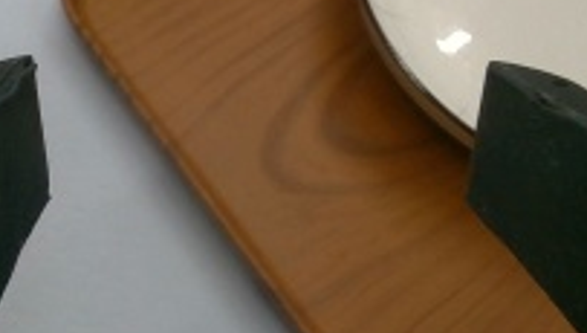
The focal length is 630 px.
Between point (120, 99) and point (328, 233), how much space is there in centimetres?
8.3

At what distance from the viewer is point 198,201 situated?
20.1cm

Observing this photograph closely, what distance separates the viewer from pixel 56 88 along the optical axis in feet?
0.679

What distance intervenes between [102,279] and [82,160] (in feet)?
0.128

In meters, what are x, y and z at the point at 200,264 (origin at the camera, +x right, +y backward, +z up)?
(-0.029, -0.192, -0.030)

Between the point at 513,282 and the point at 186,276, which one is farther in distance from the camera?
the point at 513,282

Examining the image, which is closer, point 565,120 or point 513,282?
point 565,120

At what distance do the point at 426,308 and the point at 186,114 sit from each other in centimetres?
10.0

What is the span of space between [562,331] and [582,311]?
0.440 ft

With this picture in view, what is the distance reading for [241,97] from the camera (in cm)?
22.2

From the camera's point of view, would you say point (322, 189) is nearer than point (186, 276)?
No

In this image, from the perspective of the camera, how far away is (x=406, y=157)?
0.227 metres

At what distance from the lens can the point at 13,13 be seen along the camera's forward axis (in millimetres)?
218

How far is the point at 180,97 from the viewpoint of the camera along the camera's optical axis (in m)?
0.217

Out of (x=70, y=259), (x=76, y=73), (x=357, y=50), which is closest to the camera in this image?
(x=70, y=259)

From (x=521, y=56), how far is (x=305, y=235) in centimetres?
12.3

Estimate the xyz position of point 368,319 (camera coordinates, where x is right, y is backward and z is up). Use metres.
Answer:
(0.022, -0.198, -0.046)

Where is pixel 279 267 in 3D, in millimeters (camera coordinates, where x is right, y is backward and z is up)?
(-5, -199, -31)

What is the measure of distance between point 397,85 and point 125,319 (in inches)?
5.11

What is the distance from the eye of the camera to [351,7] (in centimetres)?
25.4

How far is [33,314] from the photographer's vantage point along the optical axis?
0.175 metres

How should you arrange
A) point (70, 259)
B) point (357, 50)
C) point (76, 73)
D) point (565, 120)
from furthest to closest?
point (357, 50) → point (76, 73) → point (70, 259) → point (565, 120)

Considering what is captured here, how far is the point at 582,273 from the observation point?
89 mm
